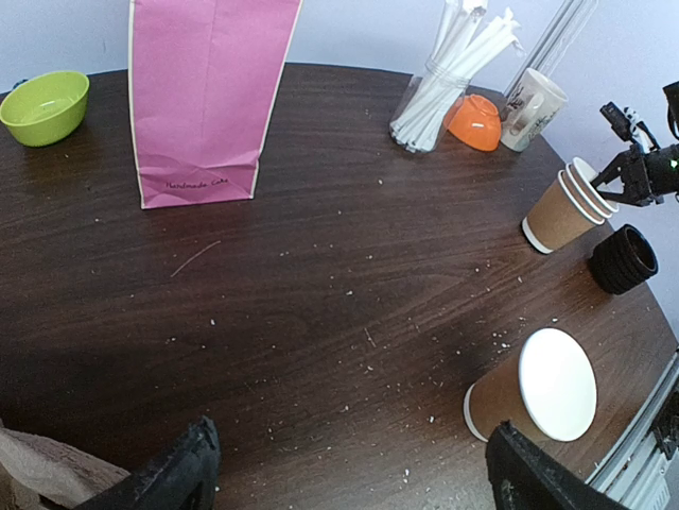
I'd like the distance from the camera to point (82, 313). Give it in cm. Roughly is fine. 23 centimetres
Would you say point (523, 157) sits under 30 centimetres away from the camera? No
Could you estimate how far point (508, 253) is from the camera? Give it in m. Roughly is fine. 0.42 metres
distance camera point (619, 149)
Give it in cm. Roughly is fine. 59 centimetres
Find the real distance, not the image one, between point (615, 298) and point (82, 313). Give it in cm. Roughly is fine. 68 centimetres
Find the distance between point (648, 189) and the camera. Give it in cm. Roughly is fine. 31 centimetres
